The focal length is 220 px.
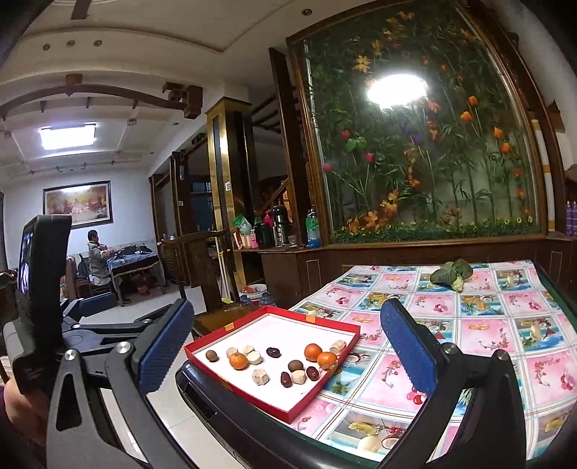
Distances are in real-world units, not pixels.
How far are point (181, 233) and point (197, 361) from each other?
365.5cm

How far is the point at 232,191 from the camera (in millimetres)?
2324

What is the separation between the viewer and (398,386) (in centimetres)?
24.8

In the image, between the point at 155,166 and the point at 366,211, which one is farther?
the point at 155,166

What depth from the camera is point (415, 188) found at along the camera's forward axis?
1.321m

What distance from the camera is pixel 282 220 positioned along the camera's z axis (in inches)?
85.92

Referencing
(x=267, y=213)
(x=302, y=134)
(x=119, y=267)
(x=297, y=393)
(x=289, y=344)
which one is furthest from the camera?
(x=119, y=267)

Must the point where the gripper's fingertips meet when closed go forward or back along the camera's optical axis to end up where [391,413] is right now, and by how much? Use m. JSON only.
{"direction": "forward", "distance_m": 0.070}

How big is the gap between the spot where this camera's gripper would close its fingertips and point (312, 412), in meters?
0.233

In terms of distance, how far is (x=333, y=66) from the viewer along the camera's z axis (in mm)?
1470

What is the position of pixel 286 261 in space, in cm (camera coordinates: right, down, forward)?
(0.3, 19.4, 184.0)

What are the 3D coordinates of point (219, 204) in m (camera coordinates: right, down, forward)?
(-0.775, -0.387, 2.497)

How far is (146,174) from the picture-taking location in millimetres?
4508

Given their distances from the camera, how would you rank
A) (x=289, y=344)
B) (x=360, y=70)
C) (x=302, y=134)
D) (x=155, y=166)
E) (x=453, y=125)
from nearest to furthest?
(x=289, y=344) → (x=453, y=125) → (x=360, y=70) → (x=302, y=134) → (x=155, y=166)

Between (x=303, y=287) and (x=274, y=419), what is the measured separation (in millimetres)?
1592

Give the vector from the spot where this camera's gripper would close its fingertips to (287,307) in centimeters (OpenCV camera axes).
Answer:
(1.1, 58.8, 180.0)

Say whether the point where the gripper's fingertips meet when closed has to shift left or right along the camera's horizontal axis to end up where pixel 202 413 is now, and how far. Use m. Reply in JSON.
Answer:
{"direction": "left", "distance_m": 0.136}

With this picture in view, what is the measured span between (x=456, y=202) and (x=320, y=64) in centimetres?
162.0

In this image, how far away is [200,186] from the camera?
16.246ft

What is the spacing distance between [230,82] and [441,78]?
93.44 inches

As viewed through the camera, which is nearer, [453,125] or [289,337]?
[289,337]

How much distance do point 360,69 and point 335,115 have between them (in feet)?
1.570

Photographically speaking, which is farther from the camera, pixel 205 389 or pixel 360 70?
pixel 360 70

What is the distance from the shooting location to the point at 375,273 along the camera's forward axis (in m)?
0.787

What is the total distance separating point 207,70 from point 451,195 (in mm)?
2710

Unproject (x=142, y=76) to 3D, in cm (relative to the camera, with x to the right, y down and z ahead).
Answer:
(-158.0, -177.0, 155.3)

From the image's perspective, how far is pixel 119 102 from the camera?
186.6cm
